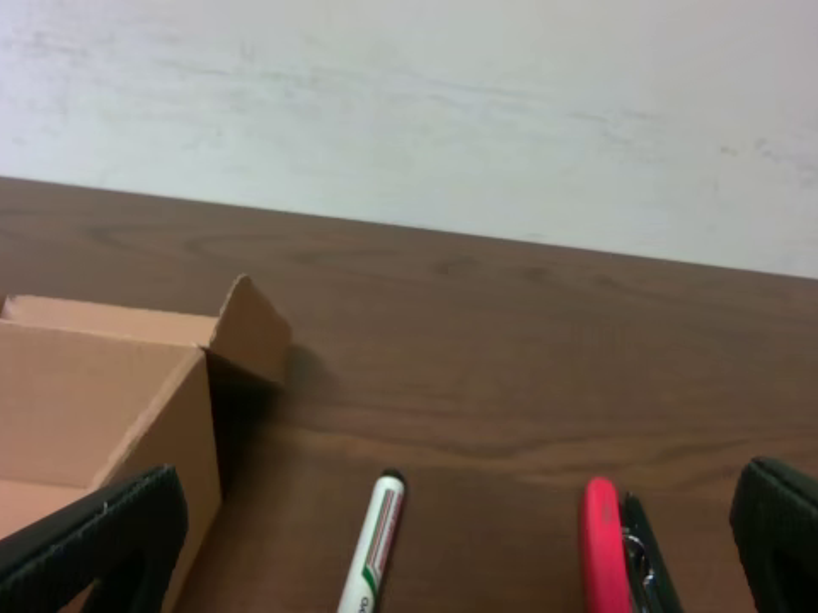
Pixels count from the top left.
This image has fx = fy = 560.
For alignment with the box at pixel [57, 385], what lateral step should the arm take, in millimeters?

Laterally, the box lies away from the gripper tips by 178 mm to the left.

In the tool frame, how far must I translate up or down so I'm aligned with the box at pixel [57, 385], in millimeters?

The up/down offset of the box at pixel [57, 385] from the tool axis, in the gripper's own frame, is 67 mm down.

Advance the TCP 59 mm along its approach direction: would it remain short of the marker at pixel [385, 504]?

Yes.

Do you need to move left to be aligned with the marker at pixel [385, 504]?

Yes.

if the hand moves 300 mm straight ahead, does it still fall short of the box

No.

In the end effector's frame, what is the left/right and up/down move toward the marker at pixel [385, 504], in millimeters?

The alignment correction needed for the marker at pixel [385, 504] in the tool frame is 30 mm to the left and 141 mm down.

